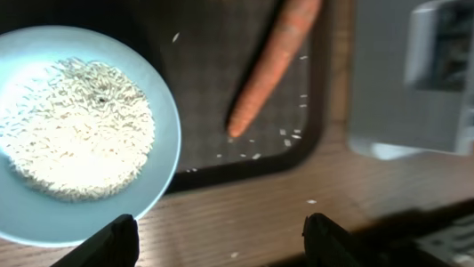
the carrot @ (302, 4) forward offset from the jaw tips along the tool axis:
6.3 in
the small white-and-pale-blue bowl @ (12, 211) offset from gripper (L/R):
left 4.6 in
shift to point the gripper at the carrot @ (302, 4):
right 2.4 in, up 2.3 in
the small white-and-pale-blue bowl @ (12, 211) z-depth:
6.4 in
